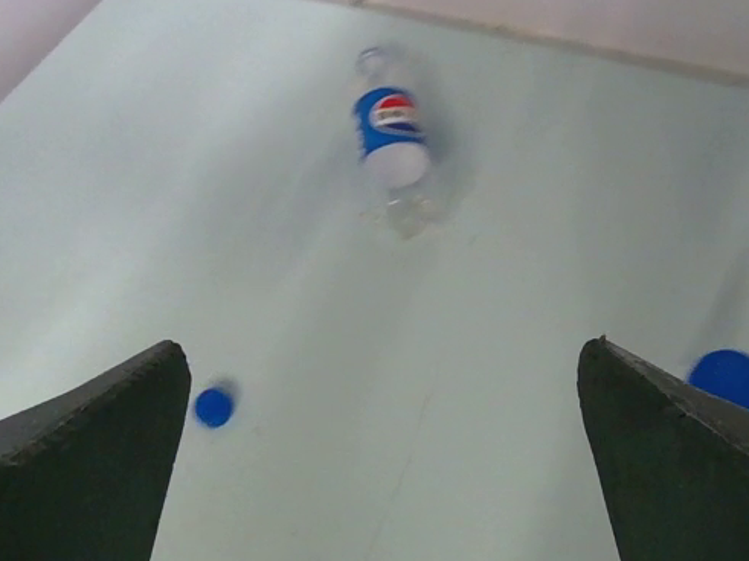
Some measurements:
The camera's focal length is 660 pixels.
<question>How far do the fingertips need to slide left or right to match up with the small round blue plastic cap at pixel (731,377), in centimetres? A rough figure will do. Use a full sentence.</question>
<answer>The left-right offset of the small round blue plastic cap at pixel (731,377) with respect to the end effector is 13 centimetres to the right.</answer>
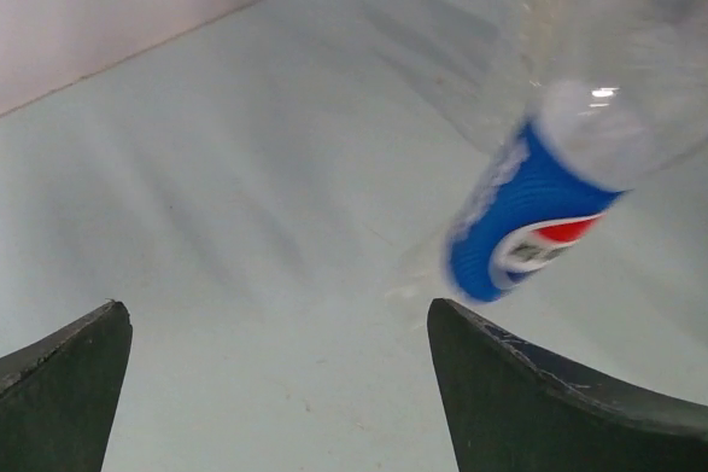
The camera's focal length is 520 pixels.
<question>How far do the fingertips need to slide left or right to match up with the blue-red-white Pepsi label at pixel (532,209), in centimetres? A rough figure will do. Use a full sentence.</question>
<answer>The left-right offset of the blue-red-white Pepsi label at pixel (532,209) with respect to the end effector is 10 centimetres to the right.</answer>
